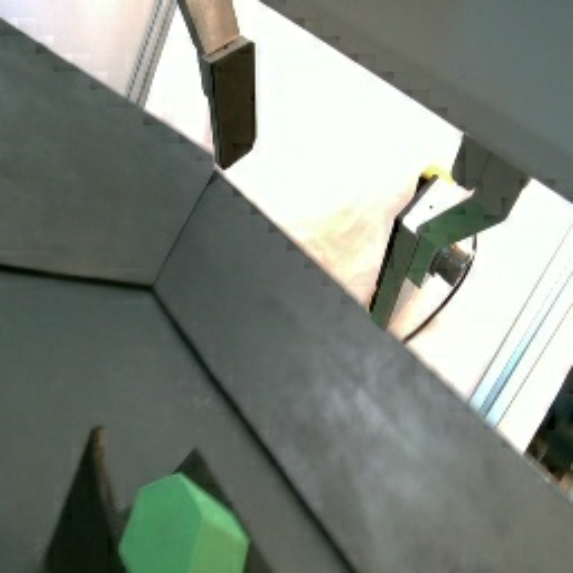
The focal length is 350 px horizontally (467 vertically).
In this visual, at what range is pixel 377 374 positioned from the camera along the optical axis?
17.15 inches

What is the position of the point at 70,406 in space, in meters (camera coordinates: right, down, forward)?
(-0.176, 0.074, 0.293)

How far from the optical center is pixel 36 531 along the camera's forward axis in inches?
8.39

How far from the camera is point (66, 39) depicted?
81.3 cm

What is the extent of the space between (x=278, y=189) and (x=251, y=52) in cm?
52.6

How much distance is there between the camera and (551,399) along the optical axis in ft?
1.468

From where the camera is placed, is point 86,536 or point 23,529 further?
point 23,529

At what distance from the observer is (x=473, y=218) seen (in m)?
0.093

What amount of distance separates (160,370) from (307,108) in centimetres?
45.4

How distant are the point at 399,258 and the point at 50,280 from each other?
0.416 metres

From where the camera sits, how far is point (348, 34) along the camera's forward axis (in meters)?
0.077

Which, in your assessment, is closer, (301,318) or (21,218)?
(21,218)

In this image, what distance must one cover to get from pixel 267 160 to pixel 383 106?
22.4 centimetres

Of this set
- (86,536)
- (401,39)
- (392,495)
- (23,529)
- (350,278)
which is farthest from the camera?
(350,278)

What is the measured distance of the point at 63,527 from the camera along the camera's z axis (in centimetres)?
19.7

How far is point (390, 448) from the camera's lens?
1.278ft

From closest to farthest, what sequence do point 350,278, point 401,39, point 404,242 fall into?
point 401,39 → point 404,242 → point 350,278

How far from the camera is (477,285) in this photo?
507 mm

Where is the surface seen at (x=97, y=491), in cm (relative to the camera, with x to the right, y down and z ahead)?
(-9.6, 8.0, 18.2)

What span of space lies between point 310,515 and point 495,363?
0.981ft

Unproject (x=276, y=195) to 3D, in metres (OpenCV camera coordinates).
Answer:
(-0.006, -0.131, 0.659)

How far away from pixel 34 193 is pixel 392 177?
491 millimetres

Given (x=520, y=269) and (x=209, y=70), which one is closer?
(x=209, y=70)
